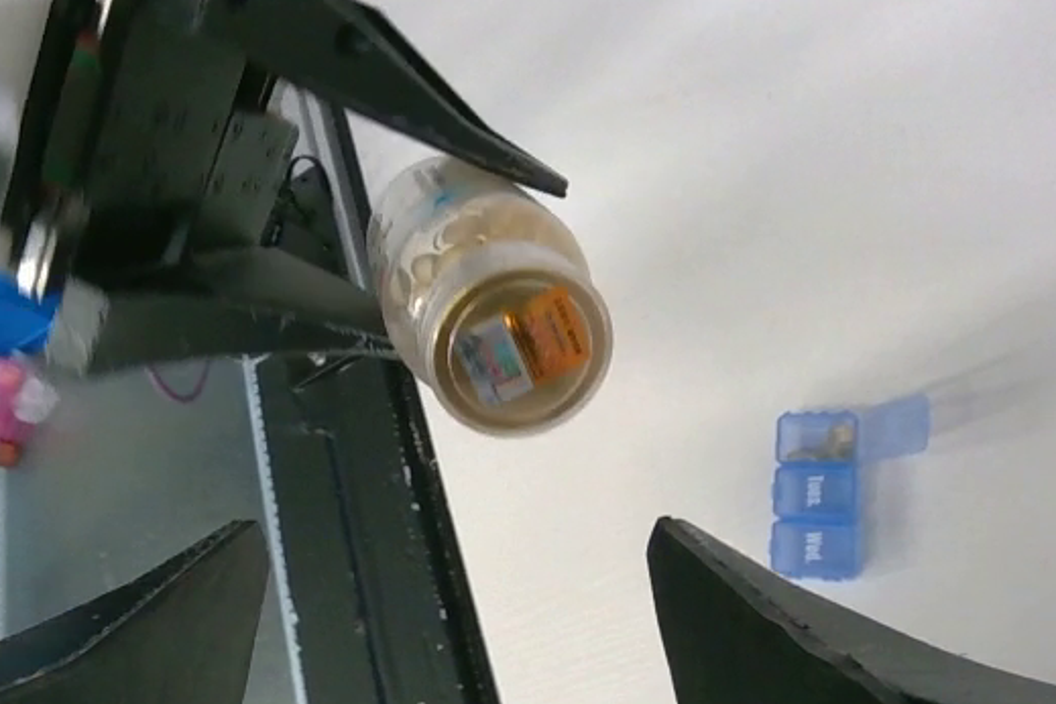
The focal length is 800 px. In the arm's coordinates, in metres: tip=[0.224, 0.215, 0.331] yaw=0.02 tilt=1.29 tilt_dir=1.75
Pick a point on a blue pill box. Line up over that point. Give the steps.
Blue pill box: at (808, 552)
Spot straight below the gripper: (742, 654)
Gap right in the image ≈ 0.041 m
Gap up in the image ≈ 0.045 m
Image right, in the arm's axes = (cos(yaw), sin(yaw)) = (cos(0.02), sin(0.02)) = (1.000, 0.020)
Image up, in the arm's axes = (-sin(yaw), cos(yaw)) = (-0.020, 1.000)
Move = gap right * image right + gap up * image up = 0.041 * (1.000, 0.020) + 0.045 * (-0.020, 1.000) = (0.040, 0.046) m
New position = tip + move = (0.224, 0.215) + (0.040, 0.046) = (0.264, 0.261) m
Distance to move = sqrt(0.040^2 + 0.046^2) = 0.061 m
Lined up already (within 0.02 m)? 0.061 >= 0.02, so no
